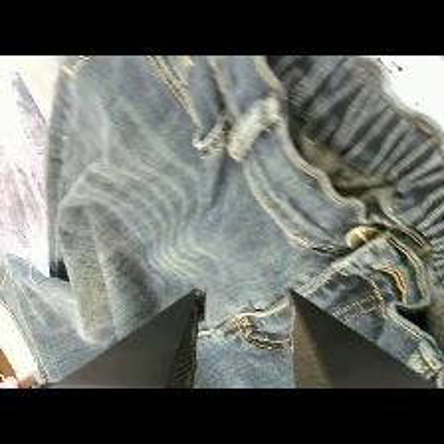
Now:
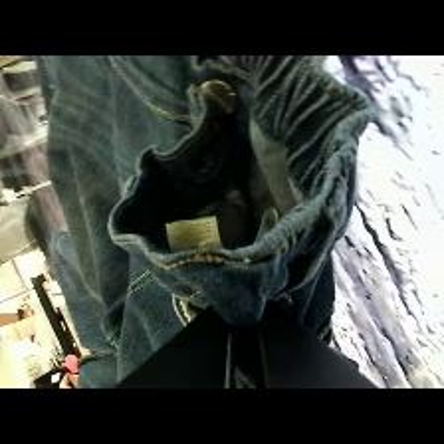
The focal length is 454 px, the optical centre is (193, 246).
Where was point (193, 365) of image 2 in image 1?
on the gripper
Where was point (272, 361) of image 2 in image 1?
on the gripper
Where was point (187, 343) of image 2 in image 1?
on the gripper
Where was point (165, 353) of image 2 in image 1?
on the gripper
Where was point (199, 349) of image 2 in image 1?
on the gripper
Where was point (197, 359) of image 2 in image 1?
on the gripper
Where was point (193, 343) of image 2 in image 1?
on the gripper
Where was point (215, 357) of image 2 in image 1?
on the gripper
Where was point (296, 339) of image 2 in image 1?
on the gripper
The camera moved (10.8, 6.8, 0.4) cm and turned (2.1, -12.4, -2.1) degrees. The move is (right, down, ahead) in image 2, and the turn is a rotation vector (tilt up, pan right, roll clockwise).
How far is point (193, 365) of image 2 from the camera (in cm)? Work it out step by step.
Match in image 1: it moves with the camera, so can't triangulate
Estimated depth ≈ 10.8 cm
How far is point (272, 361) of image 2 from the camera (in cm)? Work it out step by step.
Match in image 1: it moves with the camera, so can't triangulate
Estimated depth ≈ 11.5 cm
